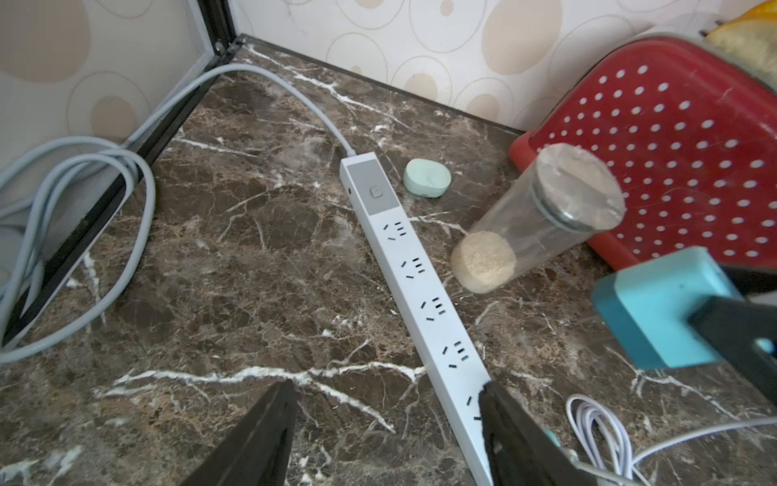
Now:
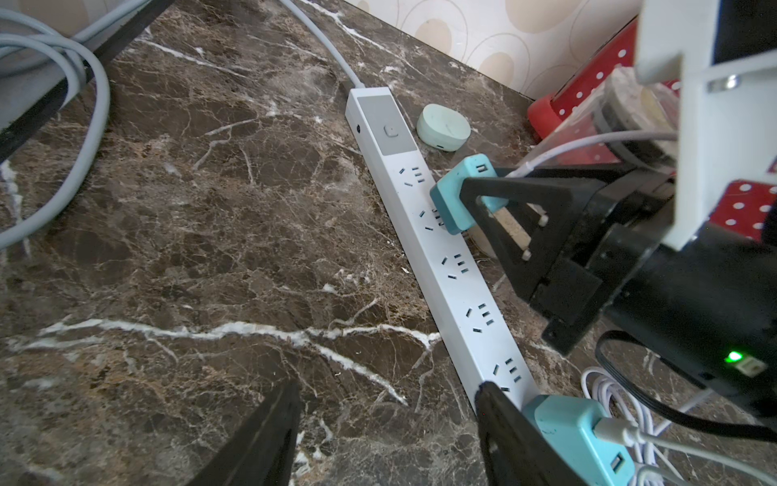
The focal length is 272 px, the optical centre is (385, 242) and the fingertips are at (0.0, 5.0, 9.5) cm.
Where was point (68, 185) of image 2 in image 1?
[129, 266]
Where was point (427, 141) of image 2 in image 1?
[412, 191]
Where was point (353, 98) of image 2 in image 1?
[343, 166]
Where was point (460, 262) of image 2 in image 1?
[438, 304]
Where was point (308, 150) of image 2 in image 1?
[308, 213]
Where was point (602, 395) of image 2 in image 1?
[585, 421]
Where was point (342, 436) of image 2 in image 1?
[339, 460]
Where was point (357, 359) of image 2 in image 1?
[351, 394]
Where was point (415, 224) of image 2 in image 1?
[397, 274]
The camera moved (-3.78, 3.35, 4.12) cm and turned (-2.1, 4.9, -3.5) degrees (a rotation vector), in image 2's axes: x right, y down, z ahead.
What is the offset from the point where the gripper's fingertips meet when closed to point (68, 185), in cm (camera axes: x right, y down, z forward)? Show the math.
Same point in image 1: (129, 266)
Lens distortion: small, but non-square pixels can throw off triangulation
Depth: about 18.2 cm
Right of the camera: about -21.3 cm
Down from the camera: about -3.6 cm
Offset = (right, down, depth) - fingertips = (-21.3, -3.6, 18.2) - (0.0, 5.0, 9.5) = (-21.3, -8.6, 8.7) cm
If I closed now, would that point be between the fingertips? no
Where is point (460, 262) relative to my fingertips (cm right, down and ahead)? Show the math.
Same point in image 1: (438, 304)
Lens distortion: small
Without the rotation = (438, 304) rotated by (2.1, -4.9, 3.5) degrees = (410, 295)
Parallax in x = 410 - 460 = -50 px
Pixels from centre = 410 - 385 = 25 px
Depth = (focal length * move right - pixels from centre * move ahead) / parallax = (272 * (-3.78) - 25 * 4.12) / (-50) = (-1028.16 - 103) / (-50) = -1131.16 / (-50) = 22.6 cm
Right of the camera: about 6.3 cm
Down from the camera: about 1.5 cm
Offset = (right, down, depth) - fingertips = (6.3, 1.5, 22.6) - (0.0, 5.0, 9.5) = (6.3, -3.5, 13.1) cm
If I closed now, would that point be between the fingertips? no
